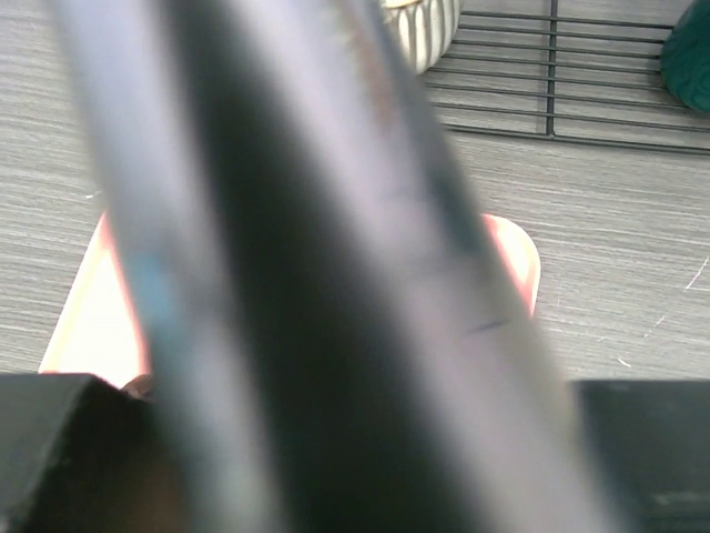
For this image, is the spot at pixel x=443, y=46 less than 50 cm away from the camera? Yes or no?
yes
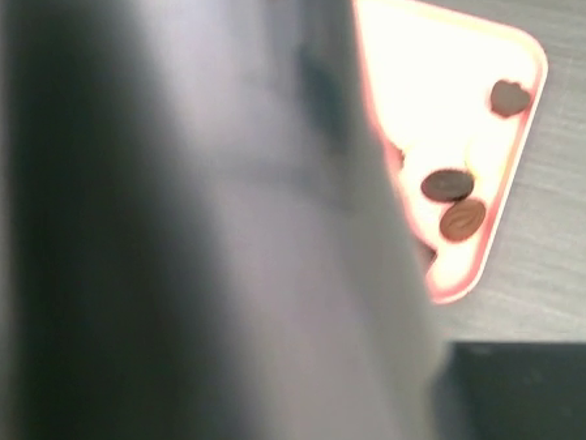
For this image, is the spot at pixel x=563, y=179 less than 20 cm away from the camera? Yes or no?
no
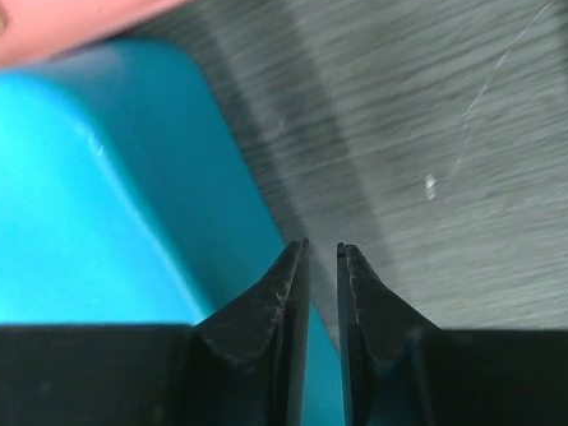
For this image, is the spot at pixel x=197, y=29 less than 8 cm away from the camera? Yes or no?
no
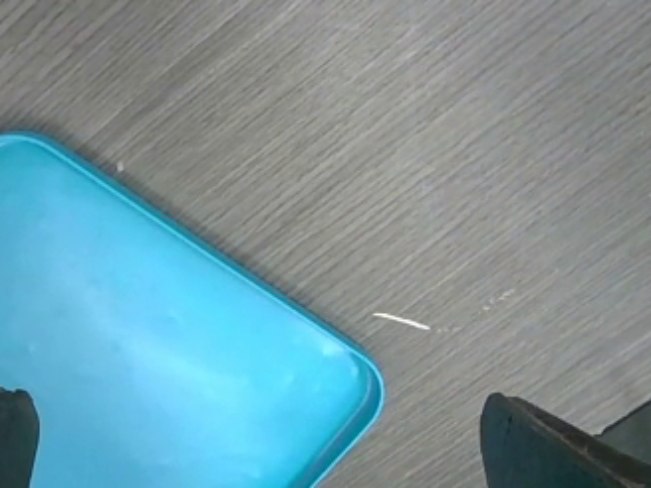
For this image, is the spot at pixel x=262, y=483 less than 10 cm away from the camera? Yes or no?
no
